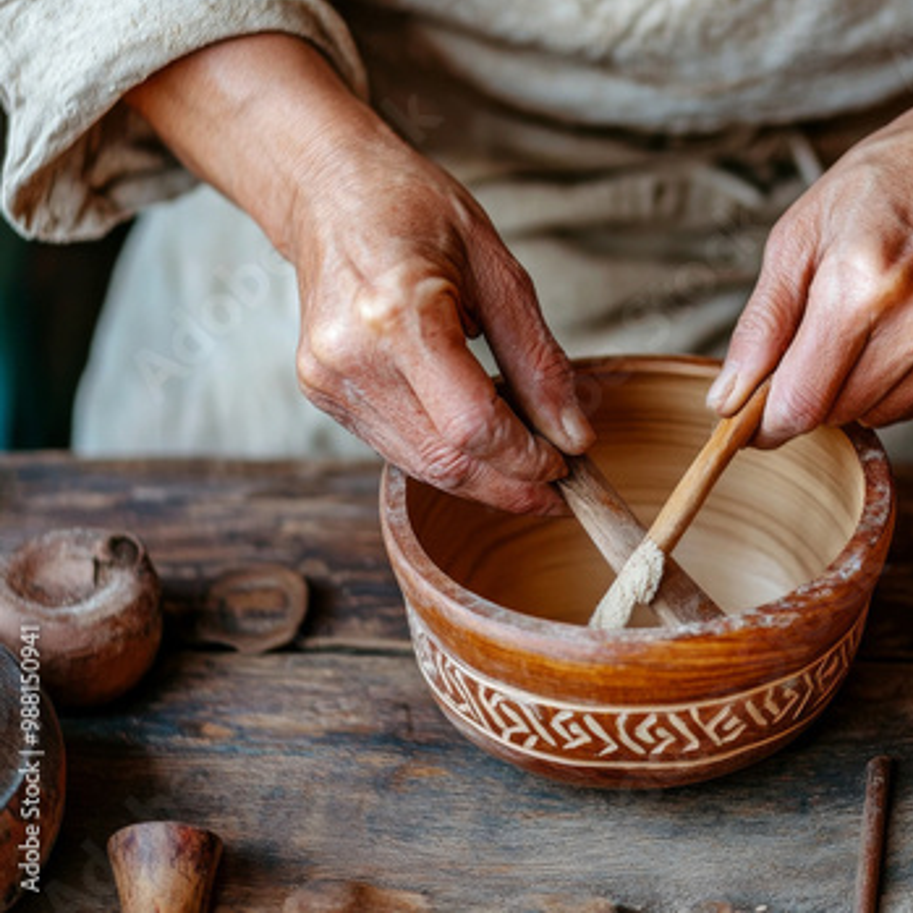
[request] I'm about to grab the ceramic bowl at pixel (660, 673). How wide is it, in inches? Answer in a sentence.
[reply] The ceramic bowl at pixel (660, 673) measures 6.5 inches across.
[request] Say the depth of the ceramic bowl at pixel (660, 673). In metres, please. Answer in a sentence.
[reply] The estimated depth of the ceramic bowl at pixel (660, 673) from the camera is 0.686 metres.
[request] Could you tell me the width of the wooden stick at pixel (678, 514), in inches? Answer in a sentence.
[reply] The real width of the wooden stick at pixel (678, 514) is roughly 0.4 inches.
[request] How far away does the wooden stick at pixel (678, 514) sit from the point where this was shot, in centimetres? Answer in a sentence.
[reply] The camera sees the wooden stick at pixel (678, 514) at a depth of 75.6 centimetres.
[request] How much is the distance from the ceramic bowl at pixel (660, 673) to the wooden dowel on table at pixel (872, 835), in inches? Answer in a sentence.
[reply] distance from the ceramic bowl at pixel (660, 673) to the wooden dowel on table at pixel (872, 835) is roughly 4.0 inches
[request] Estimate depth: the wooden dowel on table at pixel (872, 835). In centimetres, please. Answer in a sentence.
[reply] From the lens, the wooden dowel on table at pixel (872, 835) is about 72.8 centimetres away.
